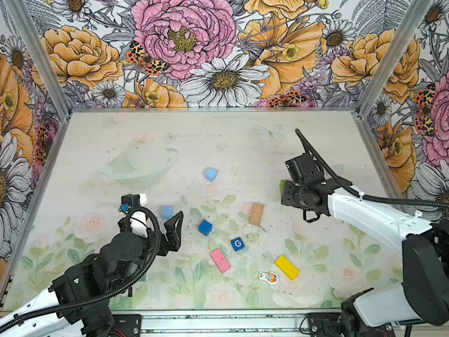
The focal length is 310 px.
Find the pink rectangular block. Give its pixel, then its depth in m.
(218, 256), 0.864 m
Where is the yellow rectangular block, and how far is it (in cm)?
(282, 260), 85.8 cm
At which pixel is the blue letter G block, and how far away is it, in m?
(237, 243), 0.883 m
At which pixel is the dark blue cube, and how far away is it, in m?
(204, 227), 0.913 m
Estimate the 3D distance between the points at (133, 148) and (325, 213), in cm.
70.1
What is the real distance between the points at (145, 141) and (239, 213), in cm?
42.8
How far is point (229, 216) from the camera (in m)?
0.951
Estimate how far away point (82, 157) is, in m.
1.095
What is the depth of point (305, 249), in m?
0.888
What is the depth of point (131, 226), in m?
0.634
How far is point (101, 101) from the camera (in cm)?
125.3
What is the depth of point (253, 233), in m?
0.920
